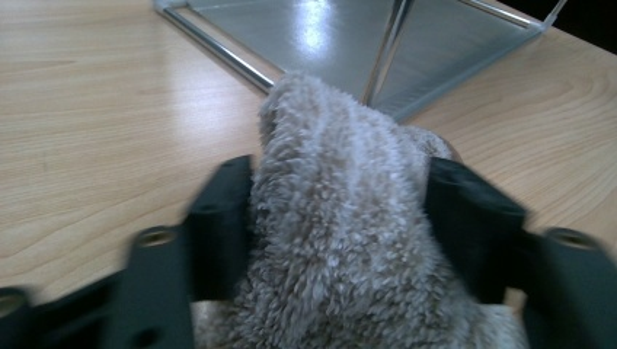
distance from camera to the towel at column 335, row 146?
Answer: Around 93 mm
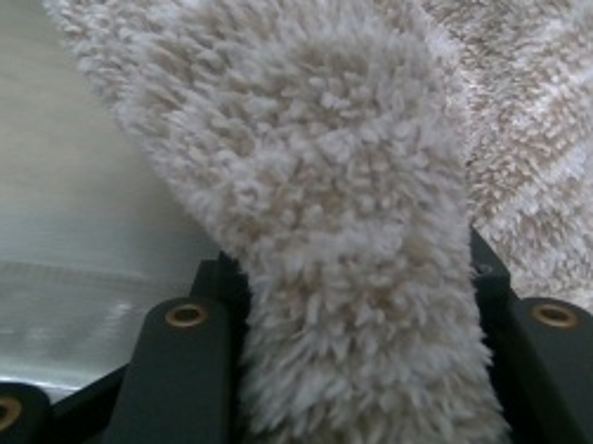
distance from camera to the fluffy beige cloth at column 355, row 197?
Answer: Around 72 mm
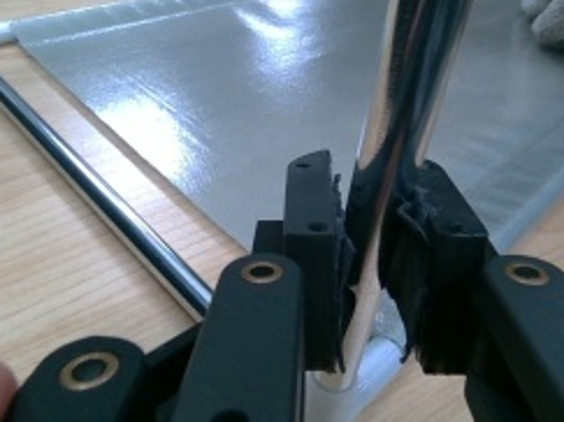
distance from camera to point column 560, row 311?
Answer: Around 65 mm
